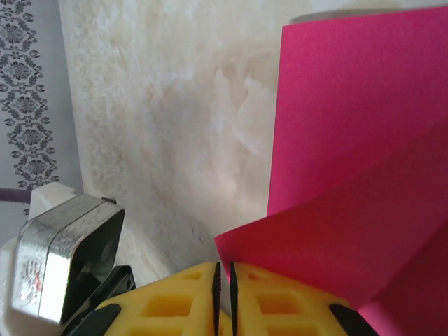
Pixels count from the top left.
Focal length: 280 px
distant one of the surface at column 98, row 43, the paper located at column 350, row 140 = surface at column 98, row 43
distance from camera to the surface at column 275, row 73 (cm) = 10.4
the surface at column 394, row 153 depth (cm) = 6.7
depth of the surface at column 239, row 303 (cm) = 6.6
the surface at column 359, row 111 distance to camera (cm) = 7.4
closer to viewer the surface at column 112, row 238 vs the surface at column 399, row 197 = surface at column 399, row 197
straight-line distance the paper located at column 350, row 140 to the surface at column 98, row 43 (cm) = 30.7
